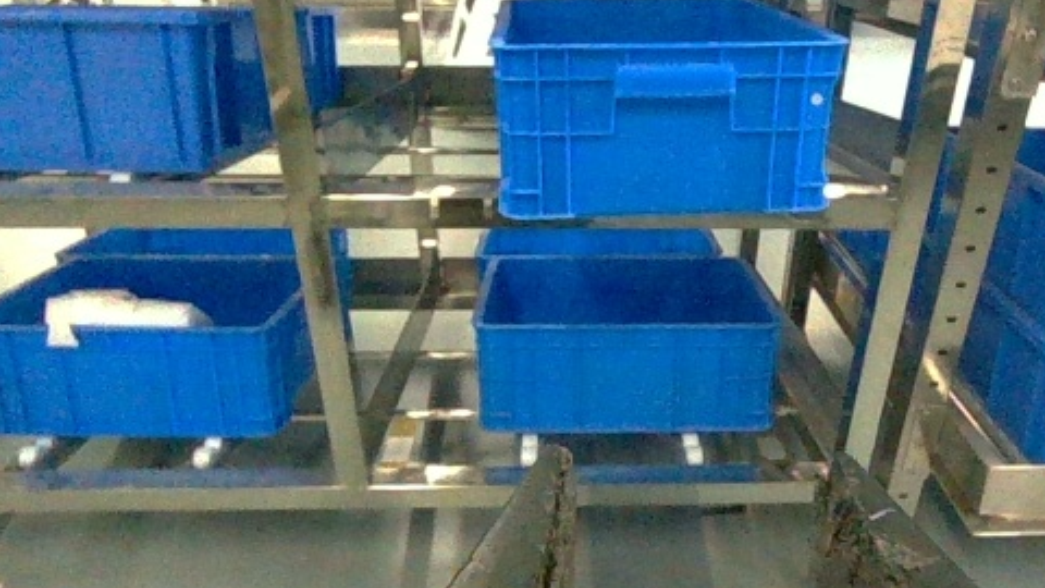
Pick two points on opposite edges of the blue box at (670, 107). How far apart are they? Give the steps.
True size ≈ 30.6 cm
Opposite edges: (499, 107), (830, 107)
Size in pixels = 830 − 499 = 331 px
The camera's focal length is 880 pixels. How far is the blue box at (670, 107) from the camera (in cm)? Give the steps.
Distance = focal length × true size ÷ size in pixels = 880 × 30.6 ÷ 331 = 81.4 cm
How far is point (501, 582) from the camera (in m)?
0.08
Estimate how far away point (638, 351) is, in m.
1.19
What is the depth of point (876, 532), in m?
0.08
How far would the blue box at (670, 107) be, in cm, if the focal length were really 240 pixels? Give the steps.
Distance = focal length × true size ÷ size in pixels = 240 × 30.6 ÷ 331 = 22.2 cm
